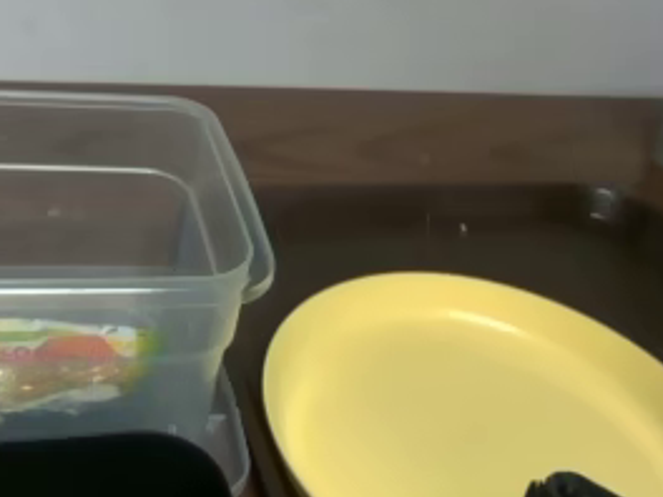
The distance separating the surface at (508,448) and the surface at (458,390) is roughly 3 centimetres.
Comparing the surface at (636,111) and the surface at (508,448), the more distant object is the surface at (636,111).
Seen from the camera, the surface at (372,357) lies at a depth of 37 centimetres.
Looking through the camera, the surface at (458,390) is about 37 centimetres away.
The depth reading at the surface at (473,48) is 66 centimetres.
